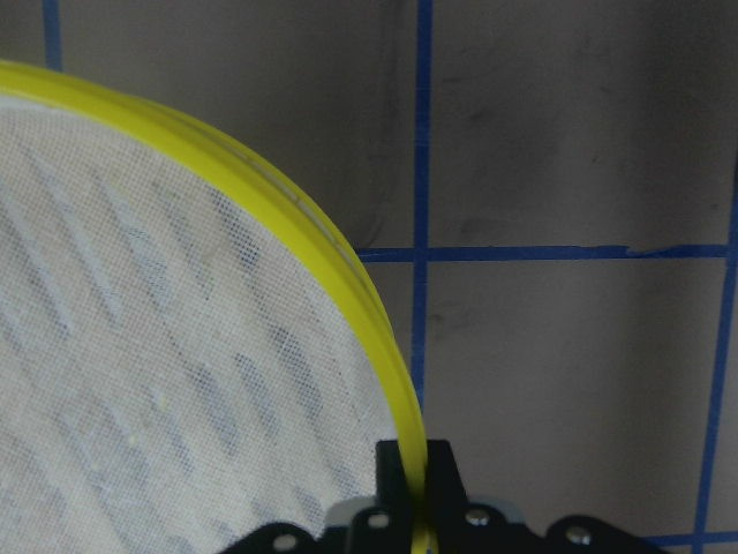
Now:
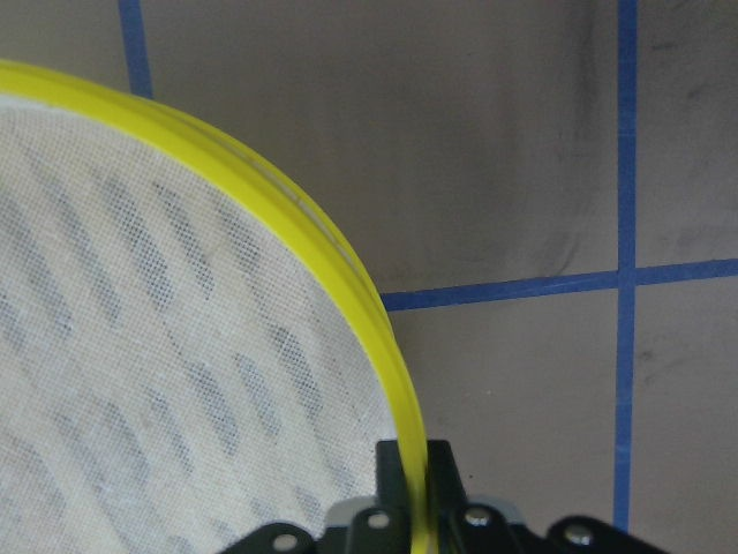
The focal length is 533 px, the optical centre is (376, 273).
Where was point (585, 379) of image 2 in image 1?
hidden
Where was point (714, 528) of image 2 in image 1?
[494, 467]
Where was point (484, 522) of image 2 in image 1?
on the gripper
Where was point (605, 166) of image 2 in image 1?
[405, 166]
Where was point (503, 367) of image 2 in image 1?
hidden
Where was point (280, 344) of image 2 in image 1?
moved
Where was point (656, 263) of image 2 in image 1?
[444, 245]
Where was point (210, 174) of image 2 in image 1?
moved
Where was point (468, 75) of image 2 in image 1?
[300, 88]
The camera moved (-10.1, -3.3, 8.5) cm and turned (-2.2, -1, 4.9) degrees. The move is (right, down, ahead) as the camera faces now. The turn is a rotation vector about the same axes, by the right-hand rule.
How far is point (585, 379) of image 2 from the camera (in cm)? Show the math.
Same point in image 1: hidden, so can't triangulate
Depth ~ 30.1 cm
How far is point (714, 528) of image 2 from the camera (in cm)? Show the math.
Same point in image 1: (494, 467)
Lens distortion: small
Without the rotation = (494, 467) rotated by (2.2, 1, -4.9) degrees = (517, 434)
Parallax in x = 517 - 714 = -197 px
Pixels from centre = 517 - 376 = 141 px
Depth = (focal length * move right - pixels from centre * move ahead) / parallax = (533 * (-10.1) - 141 * 8.5) / (-197) = (-5383.3 - 1198.5) / (-197) = -6581.8 / (-197) = 33.4 cm
